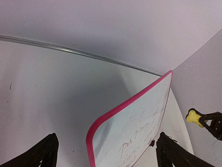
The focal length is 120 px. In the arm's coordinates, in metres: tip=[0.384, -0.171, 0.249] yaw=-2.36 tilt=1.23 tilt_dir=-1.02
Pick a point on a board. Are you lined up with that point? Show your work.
Board: at (138, 128)
Going straight down, the gripper lands at: (92, 146)
Error right in the image ≈ 0.121 m
Error up in the image ≈ 0.051 m
Image right, in the arm's axes = (cos(yaw), sin(yaw)) = (cos(-2.36), sin(-2.36)) = (-0.710, -0.704)
Image up, in the arm's axes = (-sin(yaw), cos(yaw)) = (0.704, -0.710)
Move = error right * image right + error up * image up = 0.121 * (-0.710, -0.704) + 0.051 * (0.704, -0.710) = (-0.050, -0.121) m
New position = tip + move = (0.384, -0.171) + (-0.050, -0.121) = (0.334, -0.292) m
Length of the move = sqrt((-0.050)^2 + (-0.121)^2) = 0.131 m
Lined up (within 0.02 m)? 0.131 >= 0.02, so no
